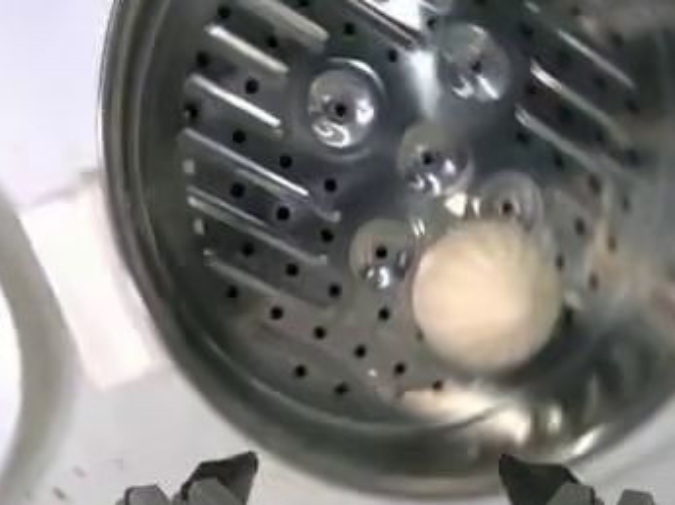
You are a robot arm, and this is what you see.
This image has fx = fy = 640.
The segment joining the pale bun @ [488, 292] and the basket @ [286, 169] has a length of 114 mm.
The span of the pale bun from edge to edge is 70 mm.
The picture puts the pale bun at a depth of 305 mm.
